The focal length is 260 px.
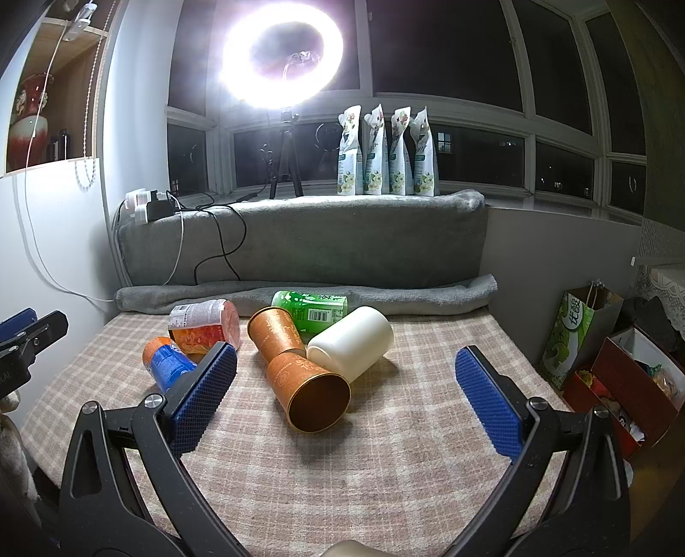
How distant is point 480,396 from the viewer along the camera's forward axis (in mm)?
82

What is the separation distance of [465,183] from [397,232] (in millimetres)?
944

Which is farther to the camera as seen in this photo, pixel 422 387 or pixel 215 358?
pixel 422 387

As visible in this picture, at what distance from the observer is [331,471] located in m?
0.20

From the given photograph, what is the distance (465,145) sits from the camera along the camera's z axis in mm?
1117

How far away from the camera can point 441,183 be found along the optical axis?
117.5 centimetres

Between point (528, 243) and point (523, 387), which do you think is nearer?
point (523, 387)

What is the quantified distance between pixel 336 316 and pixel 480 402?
318 millimetres

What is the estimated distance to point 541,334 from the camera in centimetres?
54.9

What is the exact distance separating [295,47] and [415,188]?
47.8 cm

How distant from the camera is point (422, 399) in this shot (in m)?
0.28

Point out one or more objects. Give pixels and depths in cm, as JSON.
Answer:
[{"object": "grey blanket roll", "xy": [428, 294], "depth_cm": 44.4}]

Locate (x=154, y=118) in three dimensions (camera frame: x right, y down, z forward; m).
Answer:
(-0.621, -0.498, 0.590)

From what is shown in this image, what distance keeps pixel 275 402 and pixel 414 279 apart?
0.34 metres

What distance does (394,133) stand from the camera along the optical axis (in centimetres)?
57.9

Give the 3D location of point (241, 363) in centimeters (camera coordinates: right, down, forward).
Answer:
(-15.3, 13.7, 35.5)

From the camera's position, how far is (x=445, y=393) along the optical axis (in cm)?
28.4

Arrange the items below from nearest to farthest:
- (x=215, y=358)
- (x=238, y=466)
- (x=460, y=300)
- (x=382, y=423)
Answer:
(x=215, y=358) < (x=238, y=466) < (x=382, y=423) < (x=460, y=300)
